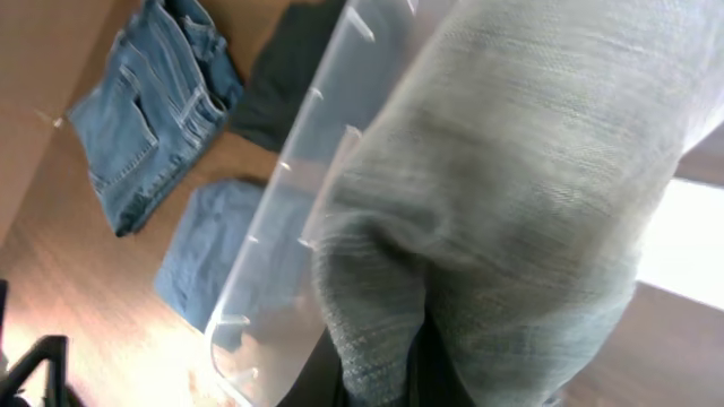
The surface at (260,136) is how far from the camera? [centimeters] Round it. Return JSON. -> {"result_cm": 43}
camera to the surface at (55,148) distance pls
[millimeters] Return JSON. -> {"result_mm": 666}
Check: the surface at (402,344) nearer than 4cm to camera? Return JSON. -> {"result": false}
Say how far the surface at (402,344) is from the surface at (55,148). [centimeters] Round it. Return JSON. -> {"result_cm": 83}
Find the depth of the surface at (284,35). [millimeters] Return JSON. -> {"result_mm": 437}
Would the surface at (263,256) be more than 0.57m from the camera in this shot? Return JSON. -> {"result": false}
